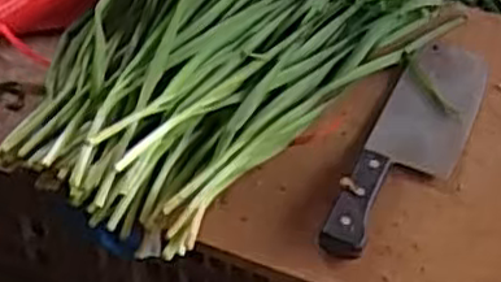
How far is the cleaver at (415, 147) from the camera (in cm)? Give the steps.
Edge pixels: (463, 49), (356, 258)
Actual span ≈ 18.1 cm
Apparent span = √((463 - 356)² + (258 - 49)²) = 235 px
Focal length ≈ 880 px
Depth = focal length × actual span / apparent span = 880 × 18.1 / 235 = 67.8 cm
